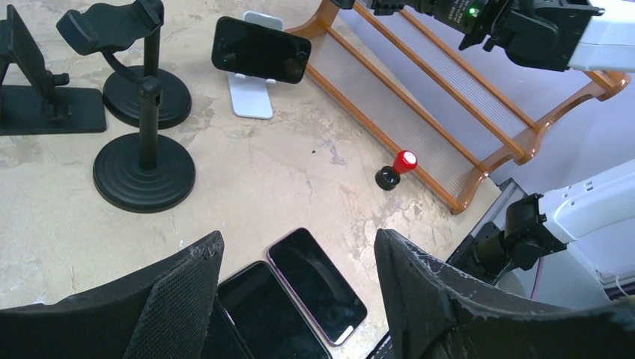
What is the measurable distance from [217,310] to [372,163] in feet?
1.206

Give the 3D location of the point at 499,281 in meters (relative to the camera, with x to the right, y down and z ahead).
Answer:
(0.304, 0.170, 0.550)

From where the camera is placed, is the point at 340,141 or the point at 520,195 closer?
the point at 340,141

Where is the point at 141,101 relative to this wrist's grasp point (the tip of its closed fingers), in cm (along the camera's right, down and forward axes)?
(-16.1, -10.1, 15.0)

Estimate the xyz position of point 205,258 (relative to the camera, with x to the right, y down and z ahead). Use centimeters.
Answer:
(-4.4, 2.9, 12.2)

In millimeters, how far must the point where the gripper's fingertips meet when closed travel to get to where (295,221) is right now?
312

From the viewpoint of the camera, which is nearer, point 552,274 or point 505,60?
point 552,274

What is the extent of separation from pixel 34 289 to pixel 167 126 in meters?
0.238

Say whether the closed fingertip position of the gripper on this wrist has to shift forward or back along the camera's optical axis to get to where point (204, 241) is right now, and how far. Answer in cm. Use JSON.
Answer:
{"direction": "back", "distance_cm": 2.0}

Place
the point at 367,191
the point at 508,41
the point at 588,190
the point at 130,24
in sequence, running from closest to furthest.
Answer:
the point at 130,24 → the point at 508,41 → the point at 588,190 → the point at 367,191

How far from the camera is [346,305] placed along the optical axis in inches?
16.26

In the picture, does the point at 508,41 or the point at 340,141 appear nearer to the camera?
the point at 508,41

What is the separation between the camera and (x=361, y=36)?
0.857 m

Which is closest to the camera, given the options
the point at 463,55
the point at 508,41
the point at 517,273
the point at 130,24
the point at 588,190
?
the point at 130,24

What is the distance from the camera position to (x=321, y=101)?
2.064 feet

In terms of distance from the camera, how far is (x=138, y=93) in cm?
29.0

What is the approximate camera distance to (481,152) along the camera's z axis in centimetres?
75.7

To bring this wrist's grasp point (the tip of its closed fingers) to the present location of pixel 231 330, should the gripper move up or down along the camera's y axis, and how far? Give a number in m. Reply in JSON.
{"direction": "down", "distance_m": 0.132}

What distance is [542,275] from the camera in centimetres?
62.1

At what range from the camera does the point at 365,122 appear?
621 mm

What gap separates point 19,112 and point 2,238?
0.502ft

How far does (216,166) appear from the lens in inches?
17.72

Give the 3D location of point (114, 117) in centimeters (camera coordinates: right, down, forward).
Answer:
(-27.5, -8.6, 42.3)

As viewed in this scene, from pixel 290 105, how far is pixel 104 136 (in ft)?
0.963

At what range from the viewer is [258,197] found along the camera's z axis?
1.485 feet

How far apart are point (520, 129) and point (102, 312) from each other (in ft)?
2.293

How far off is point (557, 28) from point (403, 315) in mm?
322
